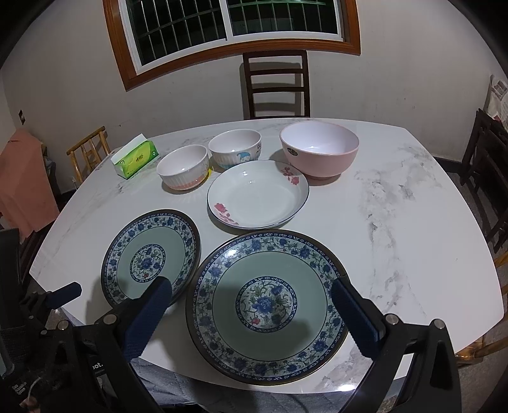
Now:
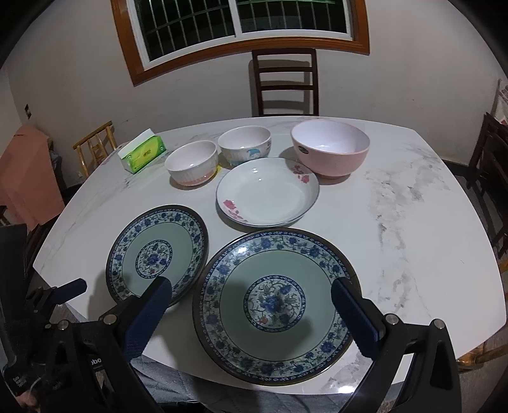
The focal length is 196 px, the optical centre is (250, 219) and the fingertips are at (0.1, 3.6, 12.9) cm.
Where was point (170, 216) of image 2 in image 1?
[163, 220]
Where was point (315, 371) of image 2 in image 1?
[308, 370]
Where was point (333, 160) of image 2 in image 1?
[322, 161]
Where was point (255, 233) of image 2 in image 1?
[245, 235]
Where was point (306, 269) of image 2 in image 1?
[297, 270]
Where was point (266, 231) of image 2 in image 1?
[256, 233]
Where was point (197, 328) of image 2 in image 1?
[190, 330]
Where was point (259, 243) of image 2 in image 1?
[249, 245]
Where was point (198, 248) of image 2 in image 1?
[191, 251]
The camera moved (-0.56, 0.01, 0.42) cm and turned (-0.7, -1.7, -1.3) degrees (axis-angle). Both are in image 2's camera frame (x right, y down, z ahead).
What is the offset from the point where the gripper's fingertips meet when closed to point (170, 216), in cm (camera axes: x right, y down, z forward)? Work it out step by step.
Same point in image 1: (163, 220)
Lens distortion: small
With the camera's turn undone = (163, 220) rotated by (0.7, 1.7, 1.3) degrees = (170, 216)
Disparity in x = 170 − 170 = 0 px, too small to triangulate
Depth ≈ 32.8 cm
Right of the camera ≈ -14.2 cm
Down from the camera ≈ -0.6 cm
From the fingertips = (right, down, depth) − fingertips = (-14.2, -0.6, 32.8) − (0.1, 3.6, 12.9) = (-14.3, -4.2, 19.9) cm
Between the fingers? no
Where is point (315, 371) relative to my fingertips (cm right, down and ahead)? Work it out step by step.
Same point in image 1: (308, 370)
Lens distortion: too large to triangulate
Depth ≈ 14.0 cm
Right of the camera ≈ 6.3 cm
Down from the camera ≈ 14.9 cm
From the fingertips = (right, down, depth) − fingertips = (6.3, 14.9, 14.0) − (0.1, 3.6, 12.9) = (6.2, 11.3, 1.1) cm
Between the fingers? no
